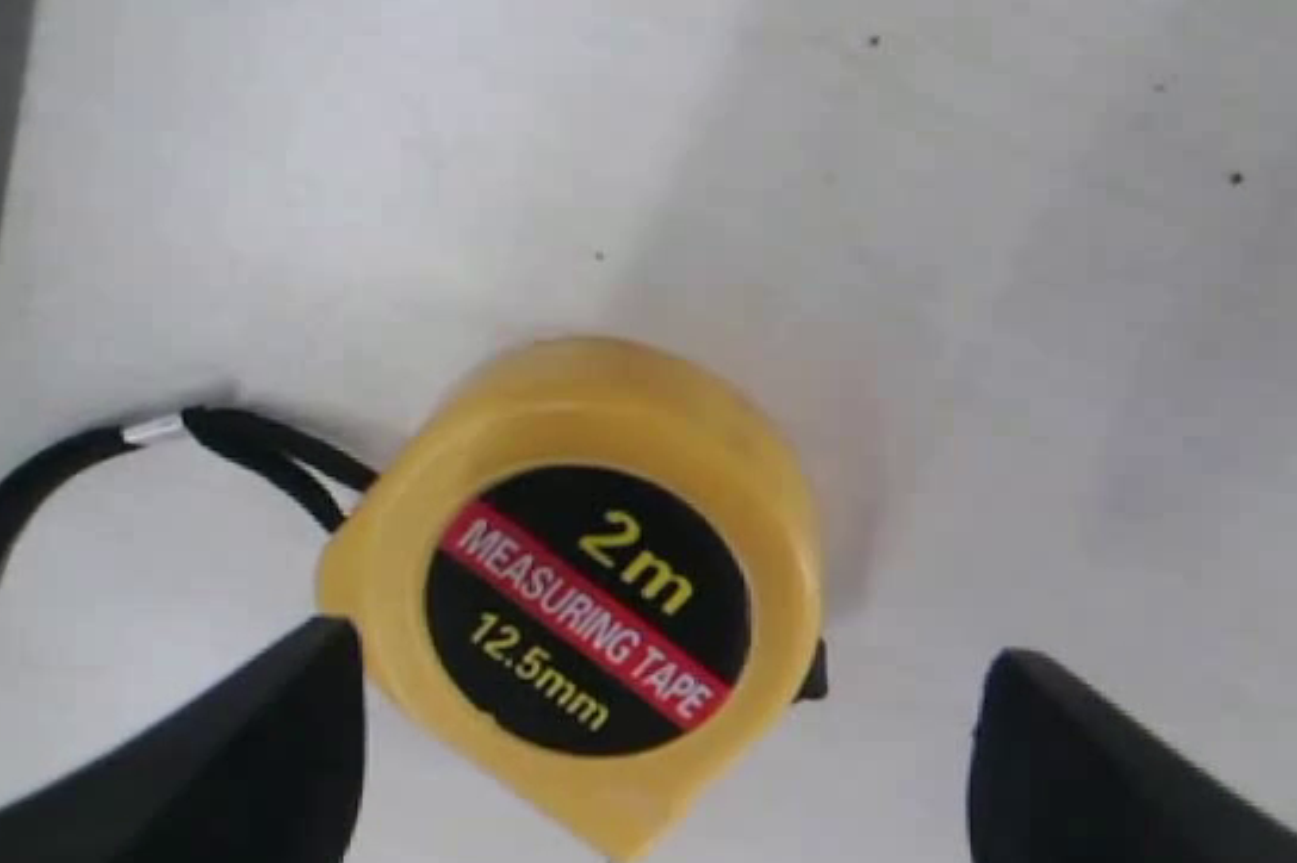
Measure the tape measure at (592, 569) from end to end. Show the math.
Actual span ≈ 5.7 cm
Edge pixels: (427, 424), (769, 725)
Span in pixels = √((769 − 427)² + (725 − 424)²) = 456 px
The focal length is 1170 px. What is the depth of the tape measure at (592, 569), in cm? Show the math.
Distance from the camera = focal length × actual span ÷ span in pixels = 1170 × 5.7 ÷ 456 = 14.6 cm
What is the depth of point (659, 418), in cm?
13.6
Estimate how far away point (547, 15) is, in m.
0.137
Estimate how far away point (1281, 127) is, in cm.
13.3
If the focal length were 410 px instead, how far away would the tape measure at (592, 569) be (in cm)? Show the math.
Distance from the camera = focal length × actual span ÷ span in pixels = 410 × 5.7 ÷ 456 = 5.1 cm
